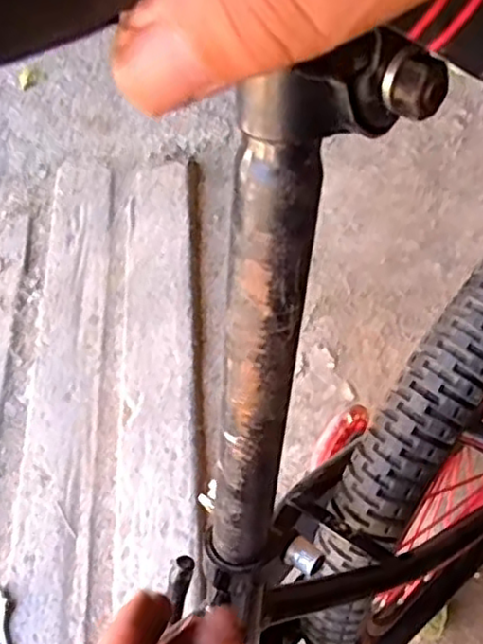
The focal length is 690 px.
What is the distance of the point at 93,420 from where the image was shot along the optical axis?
1.02m

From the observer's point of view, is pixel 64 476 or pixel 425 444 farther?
pixel 64 476

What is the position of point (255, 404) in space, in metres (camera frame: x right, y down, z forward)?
(0.005, 0.029, 0.237)

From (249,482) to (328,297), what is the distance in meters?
0.87

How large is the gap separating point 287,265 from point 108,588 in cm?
76.6

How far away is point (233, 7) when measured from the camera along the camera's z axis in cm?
11.7

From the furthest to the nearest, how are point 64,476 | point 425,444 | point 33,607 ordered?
1. point 64,476
2. point 33,607
3. point 425,444

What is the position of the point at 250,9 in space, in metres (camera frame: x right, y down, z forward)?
(0.002, -0.047, 0.117)

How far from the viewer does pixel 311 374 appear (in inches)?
41.51

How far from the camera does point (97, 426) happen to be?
40.03 inches

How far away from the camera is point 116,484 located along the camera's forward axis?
3.117ft

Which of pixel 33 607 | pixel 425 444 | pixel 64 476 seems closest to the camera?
pixel 425 444

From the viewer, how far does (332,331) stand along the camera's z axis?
1093 mm

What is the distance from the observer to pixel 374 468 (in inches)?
16.75

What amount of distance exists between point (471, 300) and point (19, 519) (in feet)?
2.42

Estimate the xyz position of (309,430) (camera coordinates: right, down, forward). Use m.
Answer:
(0.097, 0.157, 0.976)

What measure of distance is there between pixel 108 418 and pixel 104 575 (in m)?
0.24

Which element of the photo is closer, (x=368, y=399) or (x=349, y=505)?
(x=349, y=505)

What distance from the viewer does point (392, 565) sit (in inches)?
15.27

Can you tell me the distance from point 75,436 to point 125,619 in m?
0.78

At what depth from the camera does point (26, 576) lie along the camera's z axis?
2.881 ft

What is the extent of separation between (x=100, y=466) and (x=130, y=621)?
73.5cm
